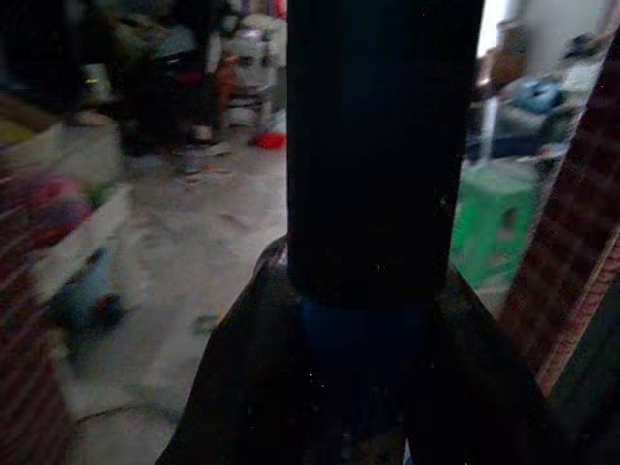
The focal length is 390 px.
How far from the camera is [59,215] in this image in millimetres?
848

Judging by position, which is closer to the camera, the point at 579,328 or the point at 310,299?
the point at 310,299

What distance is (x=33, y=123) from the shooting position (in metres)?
0.996

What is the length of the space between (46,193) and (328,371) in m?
0.962

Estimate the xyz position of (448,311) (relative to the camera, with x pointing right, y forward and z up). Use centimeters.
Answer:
(2.3, 6.4, -1.4)

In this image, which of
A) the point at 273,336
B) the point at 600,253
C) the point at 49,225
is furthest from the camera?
the point at 49,225

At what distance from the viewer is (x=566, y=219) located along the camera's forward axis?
60.3cm

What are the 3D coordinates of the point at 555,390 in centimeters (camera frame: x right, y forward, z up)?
(39.3, 62.9, -26.0)

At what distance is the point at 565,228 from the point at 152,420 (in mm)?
916

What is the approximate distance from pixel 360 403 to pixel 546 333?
686 mm

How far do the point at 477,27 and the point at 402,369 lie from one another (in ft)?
0.198

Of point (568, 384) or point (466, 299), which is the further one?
point (568, 384)

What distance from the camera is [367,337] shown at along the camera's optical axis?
0.205ft

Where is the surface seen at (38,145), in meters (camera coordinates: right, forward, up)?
(-0.658, 0.951, 0.200)

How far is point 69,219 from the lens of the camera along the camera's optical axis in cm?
86.5

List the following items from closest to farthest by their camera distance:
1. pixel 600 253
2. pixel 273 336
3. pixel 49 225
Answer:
pixel 273 336 → pixel 600 253 → pixel 49 225

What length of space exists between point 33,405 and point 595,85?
1.036 meters

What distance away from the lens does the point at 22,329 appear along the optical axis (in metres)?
0.635

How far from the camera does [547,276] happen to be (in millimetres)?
635

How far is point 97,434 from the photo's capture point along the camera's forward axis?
0.859 metres

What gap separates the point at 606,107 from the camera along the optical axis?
0.547m

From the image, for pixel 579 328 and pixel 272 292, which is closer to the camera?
pixel 272 292

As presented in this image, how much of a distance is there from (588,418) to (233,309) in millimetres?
808
